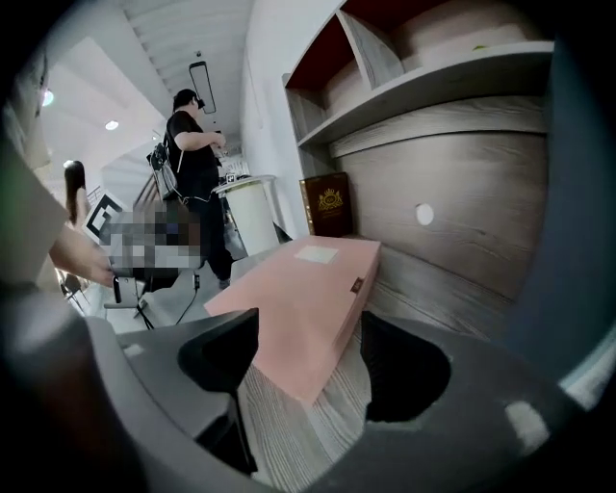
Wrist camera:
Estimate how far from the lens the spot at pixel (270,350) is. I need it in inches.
Maybe 5.6 inches.
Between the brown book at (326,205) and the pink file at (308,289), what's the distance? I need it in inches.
That's roughly 12.2 inches.
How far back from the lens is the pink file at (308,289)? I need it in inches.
The depth is 8.9 inches.
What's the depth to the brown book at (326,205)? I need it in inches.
18.2 inches.
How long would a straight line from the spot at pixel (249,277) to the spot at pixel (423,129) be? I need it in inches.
I get 17.9 inches.
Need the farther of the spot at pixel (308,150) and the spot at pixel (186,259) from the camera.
The spot at pixel (308,150), by depth.
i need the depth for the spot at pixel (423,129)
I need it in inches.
About 7.3 inches from the camera.
